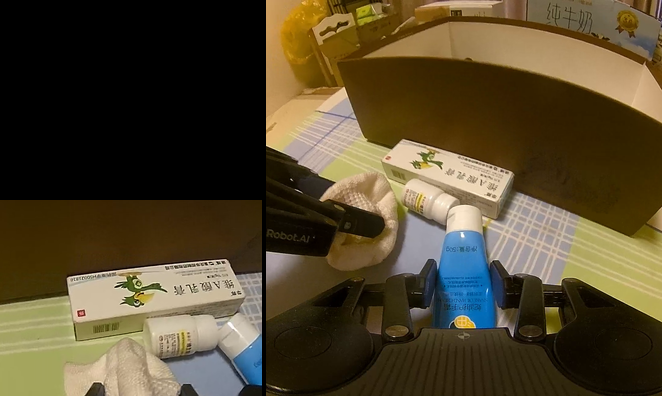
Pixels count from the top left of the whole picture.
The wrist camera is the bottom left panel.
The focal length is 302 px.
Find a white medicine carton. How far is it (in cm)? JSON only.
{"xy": [152, 300], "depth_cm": 20.3}
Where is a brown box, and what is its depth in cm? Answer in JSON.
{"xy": [136, 215], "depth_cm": 17.2}
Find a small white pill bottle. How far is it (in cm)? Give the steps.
Position in the image: (180, 338)
Edge pixels: (180, 315), (184, 356)
Span in the image = √((184 - 180)² + (356 - 315)²) = 41 px
True span ≈ 2.7 cm
Distance = focal length × true span / span in the image = 302 × 2.7 / 41 = 19.9 cm
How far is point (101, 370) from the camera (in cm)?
15.2
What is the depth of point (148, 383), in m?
0.139
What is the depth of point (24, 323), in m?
0.208
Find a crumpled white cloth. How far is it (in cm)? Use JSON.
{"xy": [140, 380], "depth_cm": 13.8}
